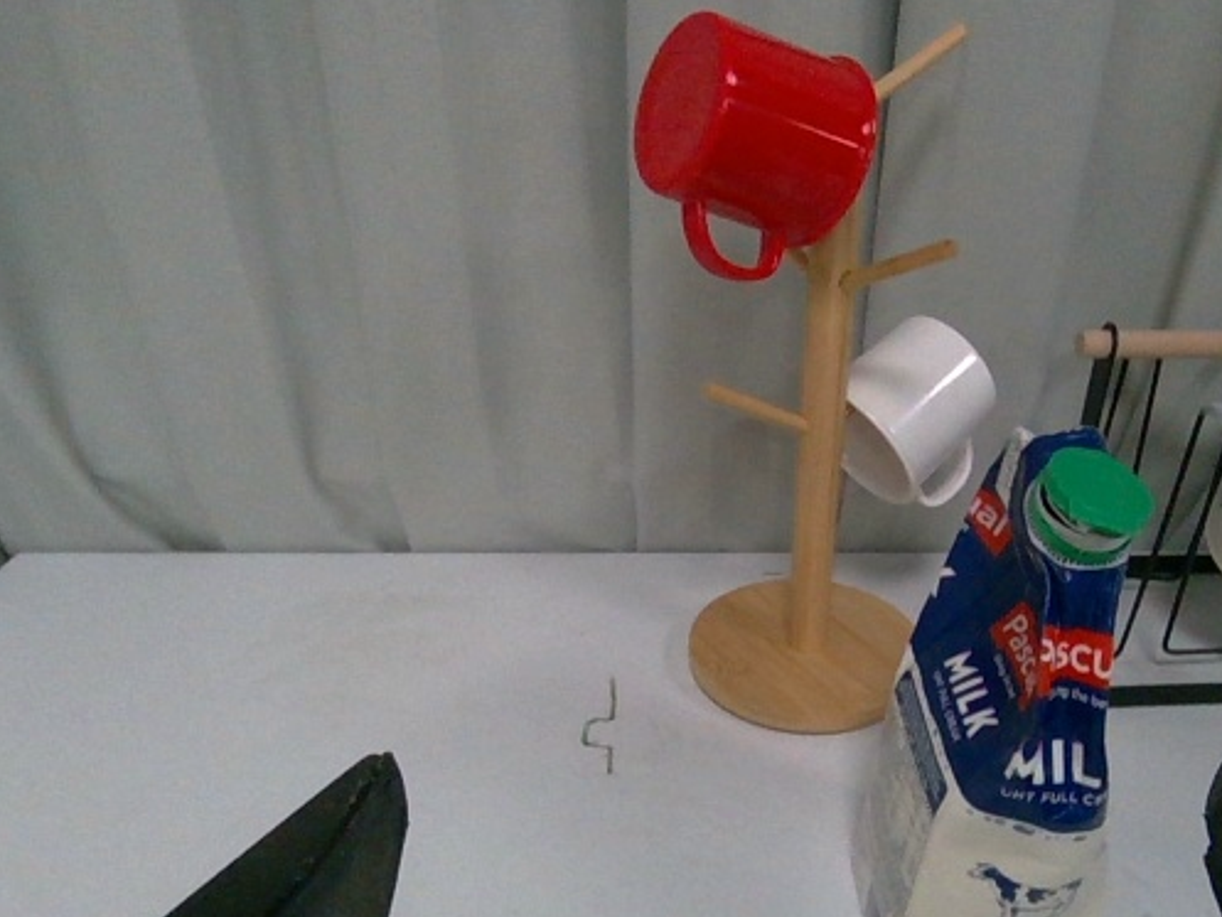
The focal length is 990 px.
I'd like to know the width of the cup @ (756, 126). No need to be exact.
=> 0.09 m.
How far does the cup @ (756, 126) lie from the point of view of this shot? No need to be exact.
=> 0.35 m.
